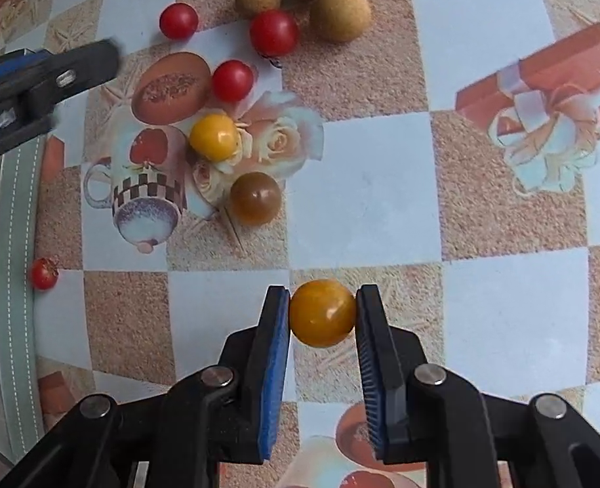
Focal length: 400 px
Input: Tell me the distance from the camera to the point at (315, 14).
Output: 15.4 centimetres
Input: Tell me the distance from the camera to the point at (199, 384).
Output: 7.6 centimetres
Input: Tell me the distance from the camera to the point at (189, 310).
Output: 19.3 centimetres
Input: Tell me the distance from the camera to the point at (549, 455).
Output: 5.1 centimetres
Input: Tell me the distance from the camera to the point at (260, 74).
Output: 18.1 centimetres
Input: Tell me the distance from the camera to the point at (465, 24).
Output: 15.1 centimetres
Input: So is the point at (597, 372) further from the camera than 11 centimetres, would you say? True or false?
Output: true
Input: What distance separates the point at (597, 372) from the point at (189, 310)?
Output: 19.4 centimetres
